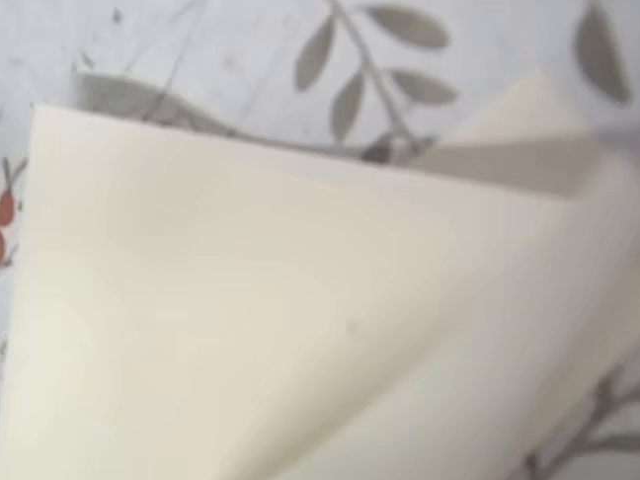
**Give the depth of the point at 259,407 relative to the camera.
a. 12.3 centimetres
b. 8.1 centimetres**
b

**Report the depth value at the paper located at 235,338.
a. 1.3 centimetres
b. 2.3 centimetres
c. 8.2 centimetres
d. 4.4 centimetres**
c

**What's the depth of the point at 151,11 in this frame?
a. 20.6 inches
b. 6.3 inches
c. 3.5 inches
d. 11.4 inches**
c

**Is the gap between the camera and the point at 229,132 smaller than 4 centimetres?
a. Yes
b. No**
b

